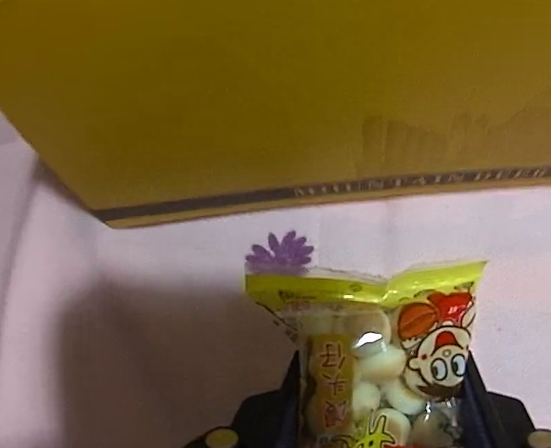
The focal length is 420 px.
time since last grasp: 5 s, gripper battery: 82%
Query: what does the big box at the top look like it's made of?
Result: it looks like it's made of cardboard.
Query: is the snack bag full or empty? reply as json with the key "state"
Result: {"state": "full"}
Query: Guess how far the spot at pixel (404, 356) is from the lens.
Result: 3.8 inches.
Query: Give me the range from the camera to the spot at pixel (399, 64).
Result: 4.0 inches.
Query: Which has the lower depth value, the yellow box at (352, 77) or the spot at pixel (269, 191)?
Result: The yellow box at (352, 77).
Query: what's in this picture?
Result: a gripper is holding a clear snack bag with a cartoon face on it, over a pale pinkish cloth with a yellowish-brown box behind.
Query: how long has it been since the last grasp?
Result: it's been 5 seconds since the last grasp.
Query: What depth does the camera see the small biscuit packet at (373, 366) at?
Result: 3.8 inches.
